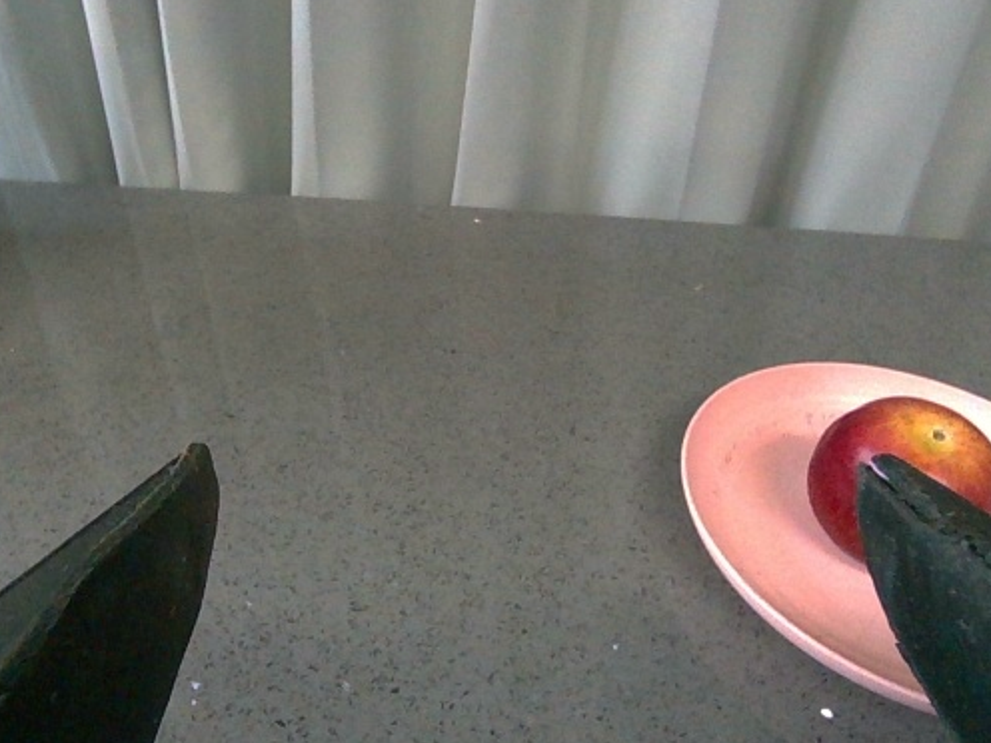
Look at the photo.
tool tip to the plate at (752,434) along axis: 11.3 inches
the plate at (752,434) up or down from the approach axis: Down
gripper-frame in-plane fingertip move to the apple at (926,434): Right by 8.1 inches, then down by 6.3 inches
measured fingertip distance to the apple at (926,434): 13.2 inches
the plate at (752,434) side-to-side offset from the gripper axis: Right by 6.4 inches
